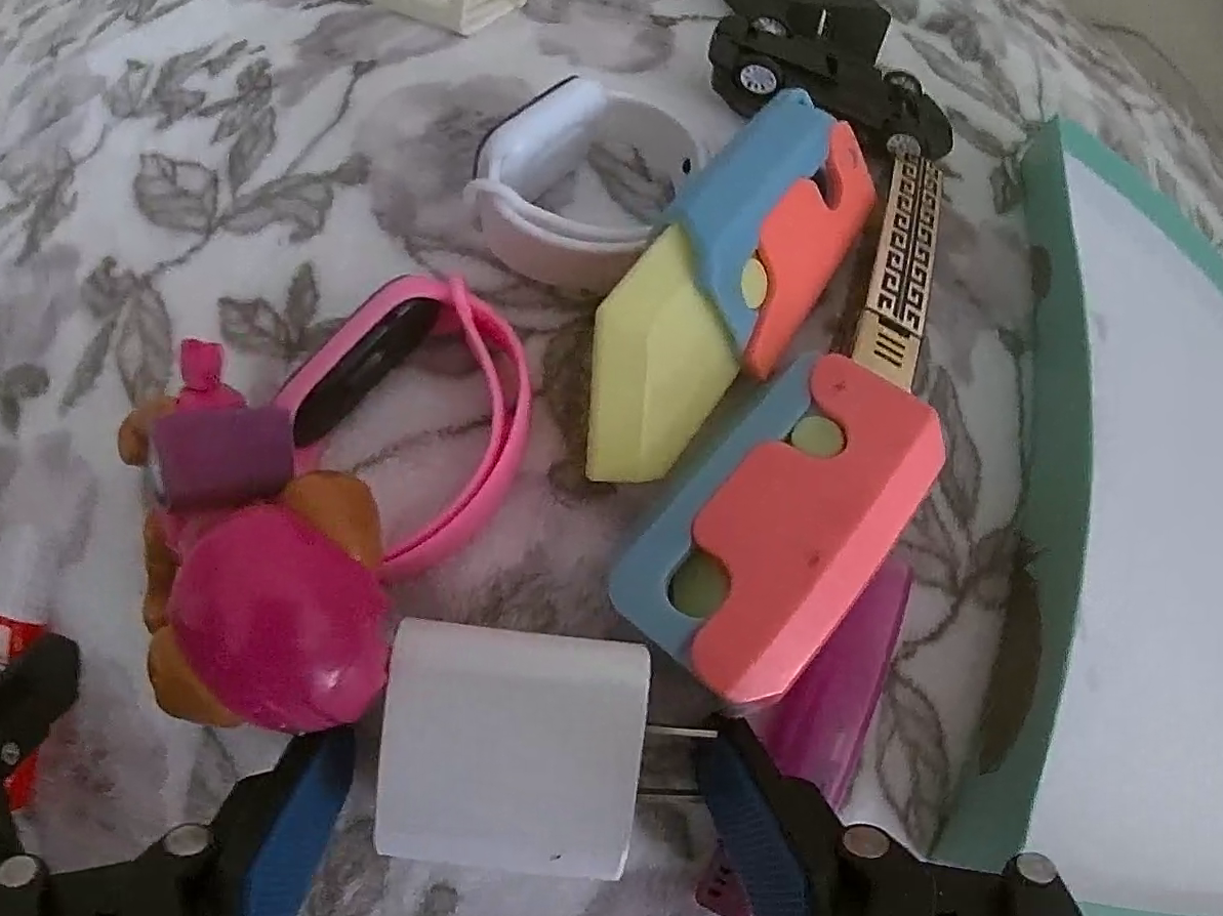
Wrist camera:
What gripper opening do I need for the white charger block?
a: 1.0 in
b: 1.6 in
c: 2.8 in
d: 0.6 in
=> b
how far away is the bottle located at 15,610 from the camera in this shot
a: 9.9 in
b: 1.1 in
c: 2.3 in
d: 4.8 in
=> d
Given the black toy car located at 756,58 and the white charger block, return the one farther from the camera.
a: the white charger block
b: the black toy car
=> b
